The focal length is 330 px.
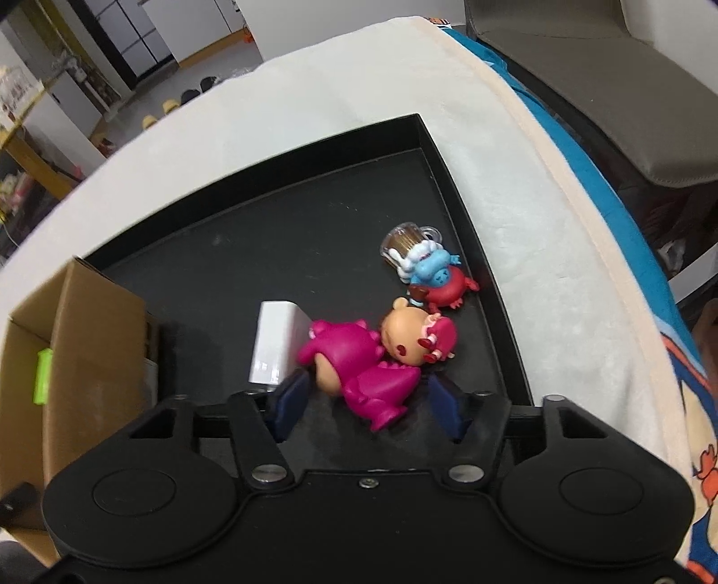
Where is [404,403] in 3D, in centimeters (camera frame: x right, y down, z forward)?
(1.9, 5.4, 16.8)

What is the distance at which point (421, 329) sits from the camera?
0.498 ft

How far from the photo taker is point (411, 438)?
0.526ft

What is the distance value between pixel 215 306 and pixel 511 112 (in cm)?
28.0

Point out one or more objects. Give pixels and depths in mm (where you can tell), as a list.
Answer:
- black tray (269,234): 237 mm
- white block (278,344): 161 mm
- grey chair (606,90): 263 mm
- small clear mug (404,241)

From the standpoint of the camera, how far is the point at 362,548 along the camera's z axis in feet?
0.132

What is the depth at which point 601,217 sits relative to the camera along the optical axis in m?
0.177

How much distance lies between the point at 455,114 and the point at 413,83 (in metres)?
0.071

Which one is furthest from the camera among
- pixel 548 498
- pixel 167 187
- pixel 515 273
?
pixel 167 187

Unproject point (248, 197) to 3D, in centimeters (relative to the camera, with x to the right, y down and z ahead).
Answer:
(-10.0, -8.5, 25.6)

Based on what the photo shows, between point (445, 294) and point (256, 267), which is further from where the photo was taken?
point (256, 267)

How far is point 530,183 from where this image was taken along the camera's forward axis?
7.90 inches

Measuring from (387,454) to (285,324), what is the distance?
0.278 feet

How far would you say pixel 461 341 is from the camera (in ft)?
0.575

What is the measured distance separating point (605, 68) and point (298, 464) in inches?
22.39

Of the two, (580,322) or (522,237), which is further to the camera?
(522,237)

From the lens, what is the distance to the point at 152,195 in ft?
1.047

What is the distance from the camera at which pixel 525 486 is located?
1.97 inches
